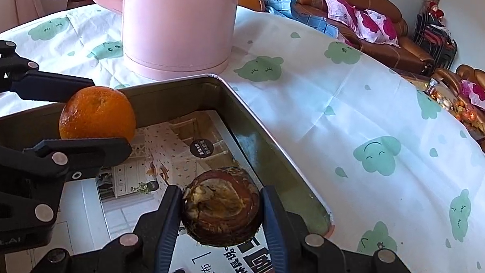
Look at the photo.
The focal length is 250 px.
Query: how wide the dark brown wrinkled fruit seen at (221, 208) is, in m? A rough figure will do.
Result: That'd be about 0.04 m.
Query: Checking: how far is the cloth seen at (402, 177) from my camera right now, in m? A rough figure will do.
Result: The camera is 0.21 m from the cloth seen at (402, 177).
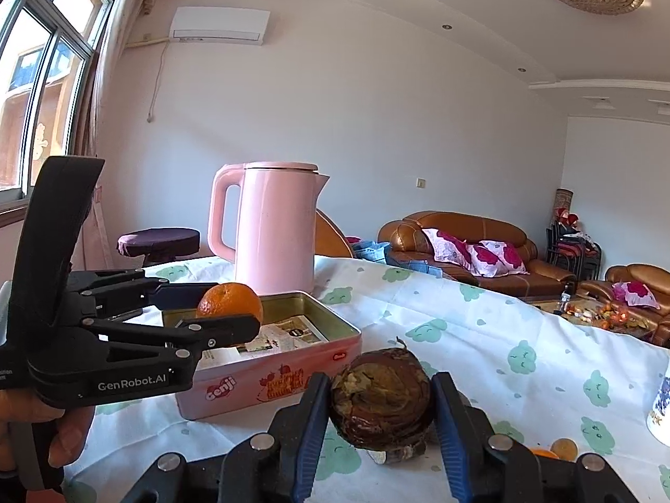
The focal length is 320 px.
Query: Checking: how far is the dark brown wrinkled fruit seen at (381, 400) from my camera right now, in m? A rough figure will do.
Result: The camera is 0.10 m from the dark brown wrinkled fruit seen at (381, 400).
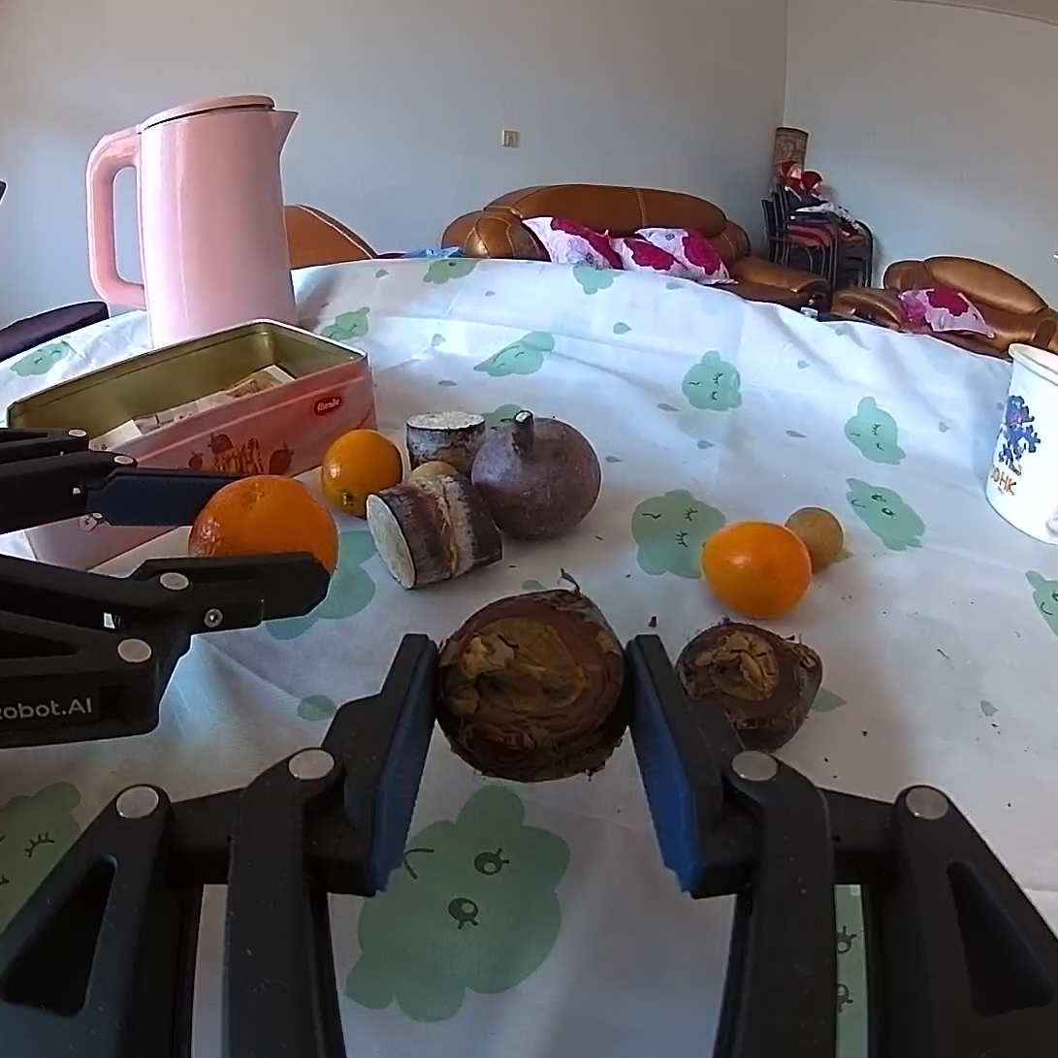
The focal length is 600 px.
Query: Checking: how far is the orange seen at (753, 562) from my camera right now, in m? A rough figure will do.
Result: The camera is 0.19 m from the orange seen at (753, 562).
